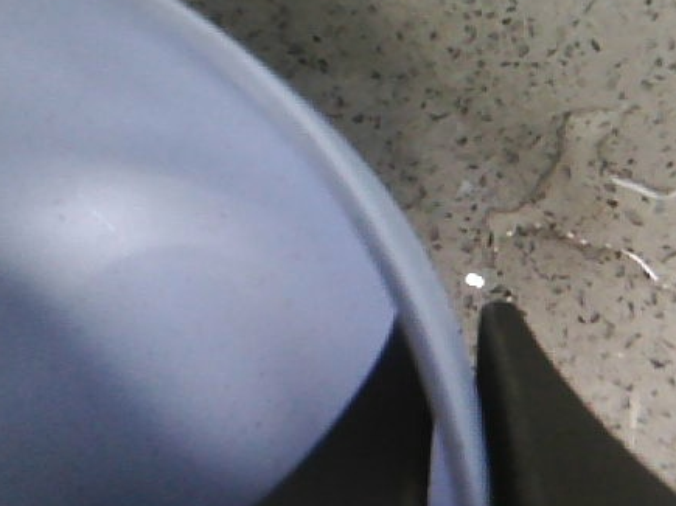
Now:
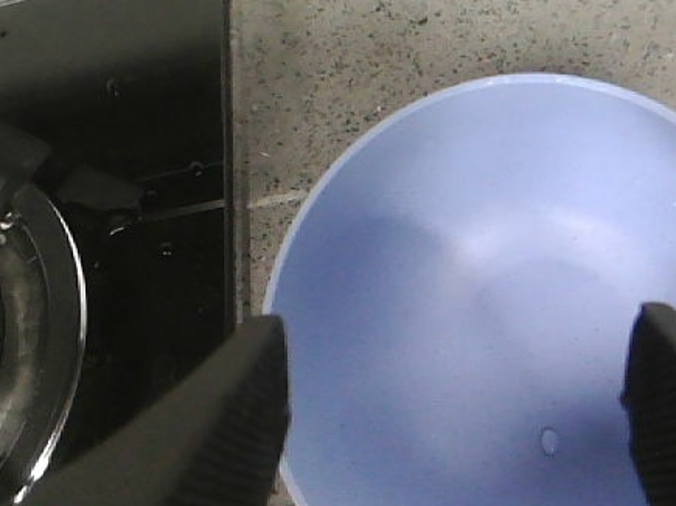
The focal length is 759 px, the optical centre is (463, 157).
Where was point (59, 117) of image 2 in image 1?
out of view
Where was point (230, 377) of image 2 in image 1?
on the gripper
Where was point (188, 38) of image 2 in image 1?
out of view
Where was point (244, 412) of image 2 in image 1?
on the gripper
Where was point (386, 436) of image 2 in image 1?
out of view
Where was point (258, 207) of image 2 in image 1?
out of view
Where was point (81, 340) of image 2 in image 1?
out of view
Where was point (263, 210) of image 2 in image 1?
out of view
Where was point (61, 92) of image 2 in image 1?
out of view
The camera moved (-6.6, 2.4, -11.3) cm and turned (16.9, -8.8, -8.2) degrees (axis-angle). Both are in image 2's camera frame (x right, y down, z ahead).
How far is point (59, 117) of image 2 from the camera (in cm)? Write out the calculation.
In image 1: out of view, so can't triangulate
Estimated depth ≈ 35.1 cm
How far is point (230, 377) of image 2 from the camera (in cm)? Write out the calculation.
In image 1: it moves with the camera, so can't triangulate
Estimated depth ≈ 9.1 cm
